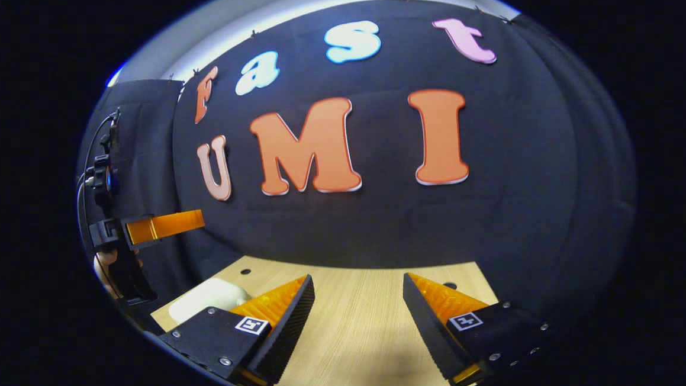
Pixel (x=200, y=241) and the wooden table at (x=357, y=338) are 103.3 cm apart.
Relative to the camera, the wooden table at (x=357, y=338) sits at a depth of 35.1 cm.
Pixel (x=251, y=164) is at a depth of 65.4 cm.
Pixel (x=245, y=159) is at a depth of 65.2 cm.
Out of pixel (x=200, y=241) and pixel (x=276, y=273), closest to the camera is pixel (x=276, y=273).
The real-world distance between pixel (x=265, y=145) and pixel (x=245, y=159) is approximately 12.0 cm.
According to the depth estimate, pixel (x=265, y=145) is 60.3 cm from the camera.
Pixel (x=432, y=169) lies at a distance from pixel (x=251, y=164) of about 62.2 cm.
